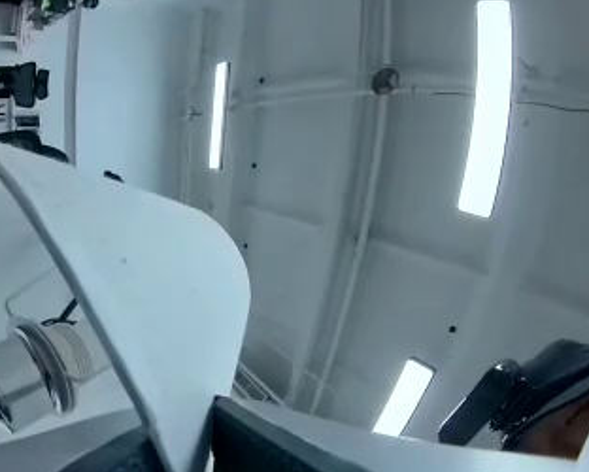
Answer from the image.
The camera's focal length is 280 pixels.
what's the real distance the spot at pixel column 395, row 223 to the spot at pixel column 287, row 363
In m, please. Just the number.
1.95
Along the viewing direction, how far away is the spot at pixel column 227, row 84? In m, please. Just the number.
2.78
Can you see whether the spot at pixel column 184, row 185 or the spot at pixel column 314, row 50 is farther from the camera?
spot at pixel column 184, row 185
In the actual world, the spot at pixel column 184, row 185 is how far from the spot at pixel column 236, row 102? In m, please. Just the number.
1.39
